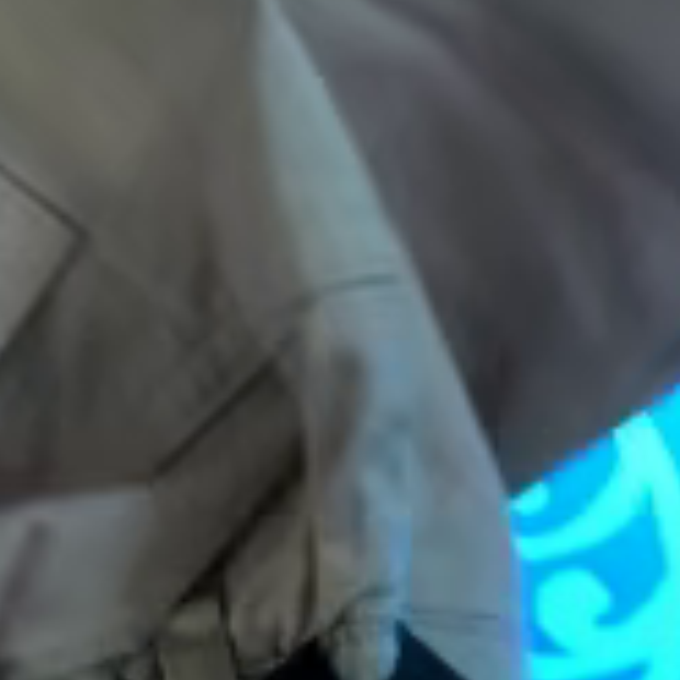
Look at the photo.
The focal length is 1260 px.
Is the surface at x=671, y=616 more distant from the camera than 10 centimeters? yes
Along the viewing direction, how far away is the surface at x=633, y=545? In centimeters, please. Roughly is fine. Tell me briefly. 23 centimeters or so.
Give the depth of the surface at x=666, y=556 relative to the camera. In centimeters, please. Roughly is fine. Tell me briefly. Estimated at 23 centimeters.
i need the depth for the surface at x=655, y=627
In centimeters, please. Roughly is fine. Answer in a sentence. I'd estimate 24 centimeters.
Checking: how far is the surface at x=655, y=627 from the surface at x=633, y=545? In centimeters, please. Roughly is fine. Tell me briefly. Straight line: 2 centimeters.
